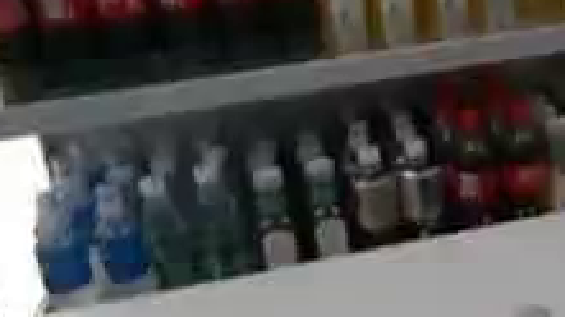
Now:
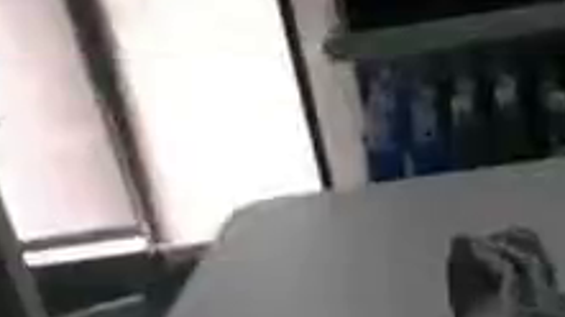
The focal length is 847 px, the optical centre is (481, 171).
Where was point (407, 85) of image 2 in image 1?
[89, 166]
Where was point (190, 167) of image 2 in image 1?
out of view
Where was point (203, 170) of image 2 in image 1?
out of view
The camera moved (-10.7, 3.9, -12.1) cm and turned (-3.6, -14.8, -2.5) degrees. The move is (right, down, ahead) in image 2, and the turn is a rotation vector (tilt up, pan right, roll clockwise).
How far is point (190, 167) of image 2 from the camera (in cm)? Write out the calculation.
In image 1: out of view, so can't triangulate
Estimated depth: about 210.7 cm
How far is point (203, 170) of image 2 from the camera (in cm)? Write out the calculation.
In image 1: out of view, so can't triangulate
Estimated depth: about 211.0 cm
